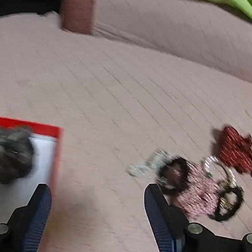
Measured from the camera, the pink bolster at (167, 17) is 490 mm away.
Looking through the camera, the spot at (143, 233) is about 229 mm away.
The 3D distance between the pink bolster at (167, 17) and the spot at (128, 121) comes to 339 mm.
